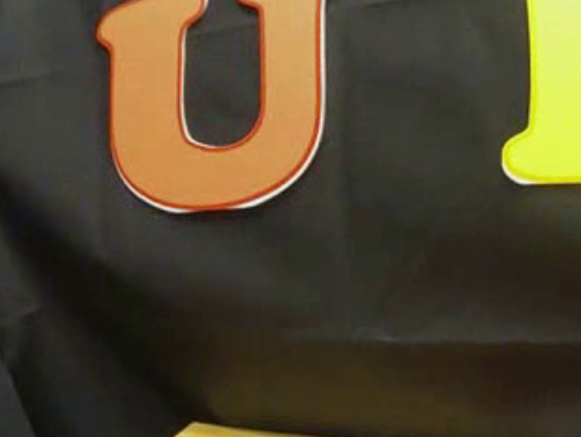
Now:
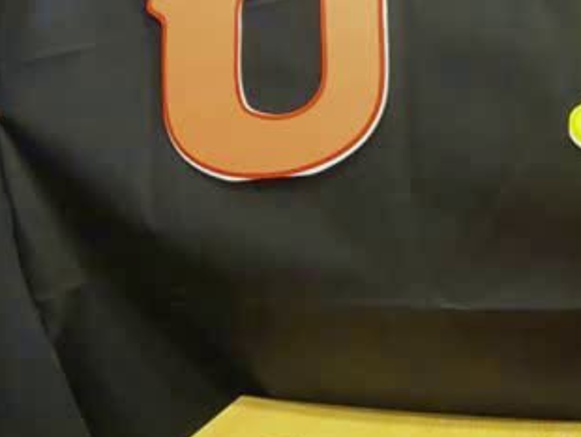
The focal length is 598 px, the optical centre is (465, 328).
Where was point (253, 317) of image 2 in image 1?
[200, 348]
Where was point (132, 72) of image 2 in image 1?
[82, 100]
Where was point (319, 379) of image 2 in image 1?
[265, 408]
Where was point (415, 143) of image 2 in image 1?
[351, 175]
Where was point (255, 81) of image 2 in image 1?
[197, 112]
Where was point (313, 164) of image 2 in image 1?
[253, 196]
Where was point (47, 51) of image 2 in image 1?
[3, 77]
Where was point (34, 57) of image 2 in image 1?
out of view
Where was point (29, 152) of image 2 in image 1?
out of view
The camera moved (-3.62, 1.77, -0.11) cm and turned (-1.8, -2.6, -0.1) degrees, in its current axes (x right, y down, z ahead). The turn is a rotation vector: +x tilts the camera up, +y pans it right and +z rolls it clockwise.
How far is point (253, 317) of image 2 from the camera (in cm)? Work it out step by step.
Match in image 1: (200, 348)
Lens distortion: too large to triangulate
Depth ~ 69.5 cm
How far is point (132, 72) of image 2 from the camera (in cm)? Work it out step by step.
Match in image 1: (82, 100)
Lens distortion: too large to triangulate
Depth ~ 58.2 cm
